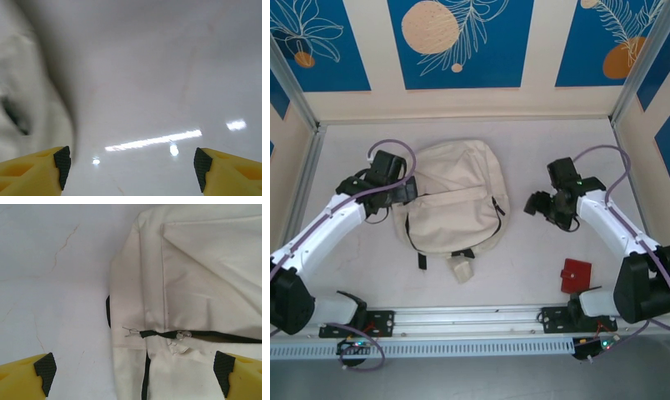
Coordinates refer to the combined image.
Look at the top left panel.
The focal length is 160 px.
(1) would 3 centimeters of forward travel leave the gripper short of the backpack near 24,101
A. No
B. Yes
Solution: B
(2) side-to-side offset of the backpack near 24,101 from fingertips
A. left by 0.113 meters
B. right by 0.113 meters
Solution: A
